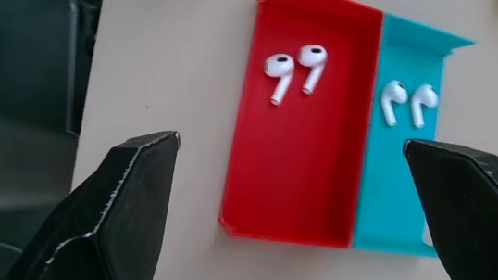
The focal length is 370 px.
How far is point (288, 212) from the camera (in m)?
0.231
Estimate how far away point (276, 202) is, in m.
0.230
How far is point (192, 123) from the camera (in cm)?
22.3
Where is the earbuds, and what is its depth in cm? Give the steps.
Position in the image: (280, 67)
Opposite edges: (279, 54), (279, 104)
Size in pixels = 104 − 54 = 50 px
True size ≈ 3.1 cm
Depth = focal length × true size ÷ size in pixels = 370 × 3.1 ÷ 50 = 22.9 cm
